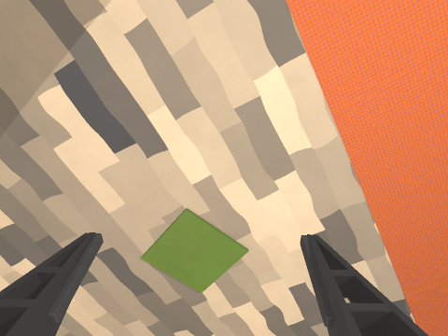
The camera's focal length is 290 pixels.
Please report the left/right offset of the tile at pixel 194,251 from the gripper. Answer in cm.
Left: 3.0 centimeters.
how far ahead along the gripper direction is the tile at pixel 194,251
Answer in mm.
About 174 millimeters.
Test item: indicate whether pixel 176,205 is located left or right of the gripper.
Left.
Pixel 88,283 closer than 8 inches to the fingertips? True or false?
False.
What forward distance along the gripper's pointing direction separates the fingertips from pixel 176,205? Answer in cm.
About 18.1 centimeters.
